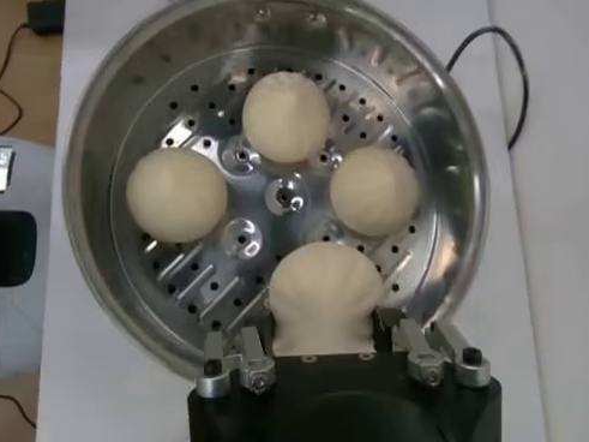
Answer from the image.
Q: What is the true 3D distance from the point at [469, 151] to the point at [204, 324]? Give it in centimeters. Round it. Just the number.
A: 25
Q: What depth would a depth sensor at the camera report for the point at [469, 151]? Give it in centimeters. Round it. Just the number.
A: 30
Q: What's the distance from my viewpoint to the point at [572, 284]? Give it in centimeters. Round it. Just the number.
A: 52
Q: Camera distance of the point at [103, 419]? Give it in centimeters. Round it. Just the number.
A: 42
Q: Estimate how far from the lens the point at [379, 242] is. Give it in centimeters. Round it. Just the number.
A: 33
Q: what depth is the point at [113, 408] at
Give it in centimeters. Round it. Just the number.
A: 43
Q: the point at [204, 324] further from lens than the point at [499, 69]
Return a boolean.
A: false
